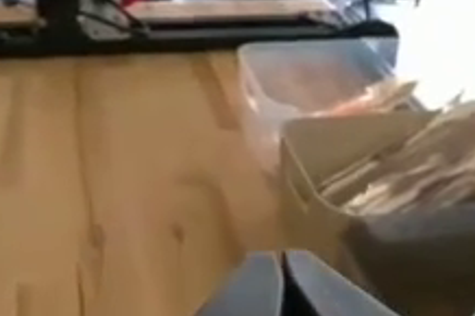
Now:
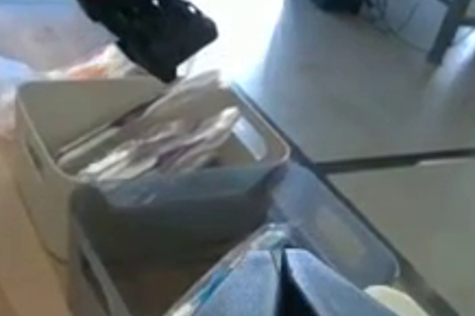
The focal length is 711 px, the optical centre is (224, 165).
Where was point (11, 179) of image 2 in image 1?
[280, 213]
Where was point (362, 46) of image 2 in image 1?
out of view
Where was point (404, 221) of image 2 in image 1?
out of view
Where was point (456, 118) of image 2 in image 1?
out of view
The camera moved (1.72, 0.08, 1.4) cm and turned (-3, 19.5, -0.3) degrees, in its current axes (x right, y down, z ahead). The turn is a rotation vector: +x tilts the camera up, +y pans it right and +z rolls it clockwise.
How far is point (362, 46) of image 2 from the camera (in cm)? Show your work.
In image 1: out of view, so can't triangulate
Estimated depth ≈ 348.2 cm
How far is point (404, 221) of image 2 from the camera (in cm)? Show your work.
In image 1: out of view, so can't triangulate
Estimated depth ≈ 226.9 cm
